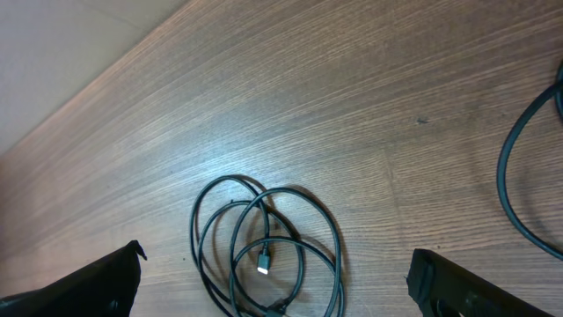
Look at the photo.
(1) I want to know how far the surface at (32, 240) is from the camera.
Solution: 67 centimeters
(2) Work out how far the surface at (55, 297) is from the camera's viewpoint.
Solution: 6 centimeters
(3) In this photo, does the surface at (522, 172) lie less than 13 centimeters from the point the shot was taken from?
Solution: no
(4) delta depth the surface at (40, 43) vs the surface at (529, 37)?
Solution: 20 centimeters
(5) please estimate depth for the surface at (47, 140)
Solution: 64 centimeters
(6) How far away does the surface at (314, 136) sit from the point where this was shot?
Solution: 31 centimeters
(7) If I drew a straight line from the surface at (40, 43) to the surface at (32, 240), how long would it be?
Solution: 50 centimeters
(8) How far do you reckon the surface at (314, 136) is from the surface at (47, 140)?
Solution: 65 centimeters
